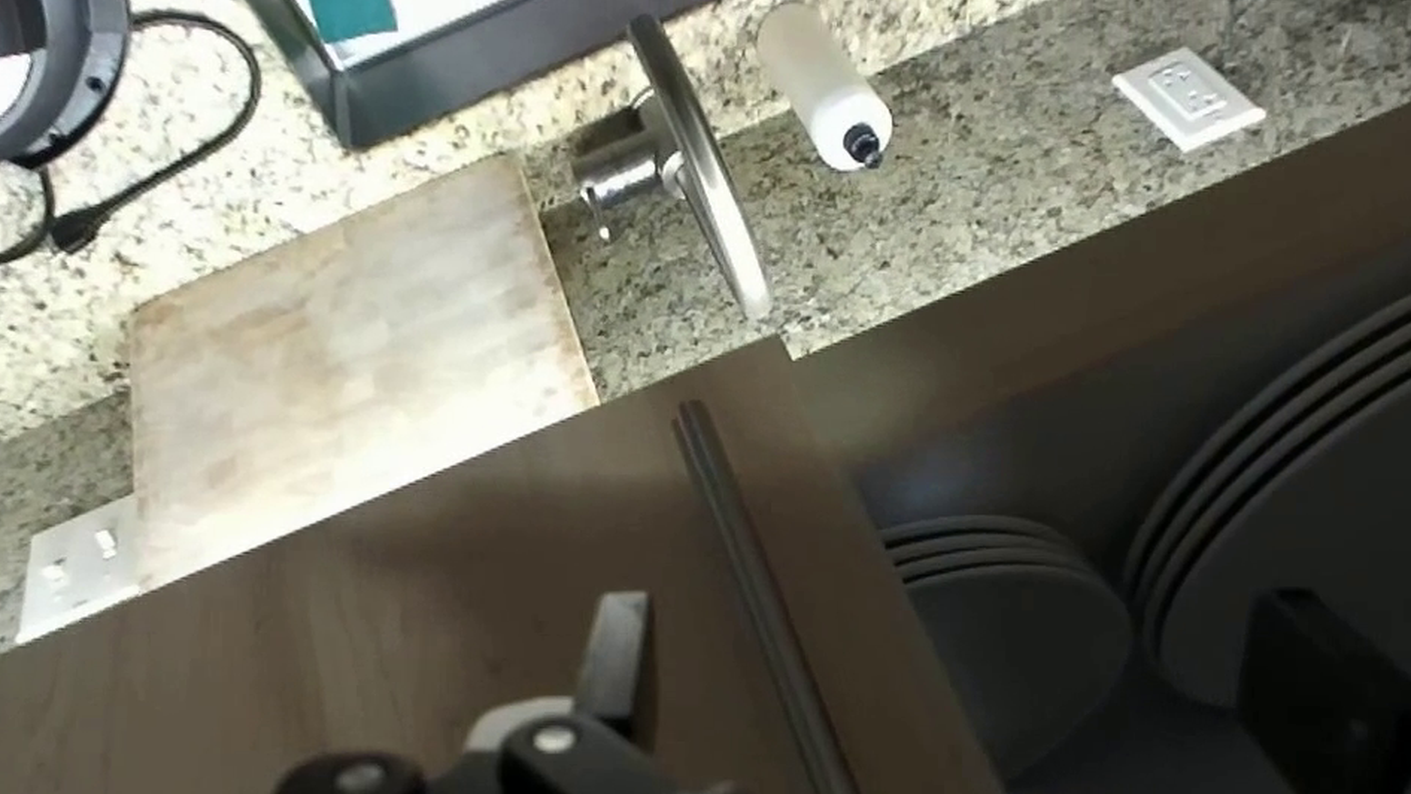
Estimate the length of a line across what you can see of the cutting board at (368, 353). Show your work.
Real size ≈ 37.6 cm
Endpoints: (134, 451), (555, 276)
Apparent size = √((555 - 134)² + (451 - 276)²) = 456 px
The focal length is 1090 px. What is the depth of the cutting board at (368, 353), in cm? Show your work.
Depth = focal length × real size / apparent size = 1090 × 37.6 / 456 = 89.9 cm
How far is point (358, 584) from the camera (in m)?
0.43
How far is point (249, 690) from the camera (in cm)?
41.0
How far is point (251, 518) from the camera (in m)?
0.84
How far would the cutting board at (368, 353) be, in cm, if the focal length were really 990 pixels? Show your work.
Depth = focal length × real size / apparent size = 990 × 37.6 / 456 = 81.6 cm
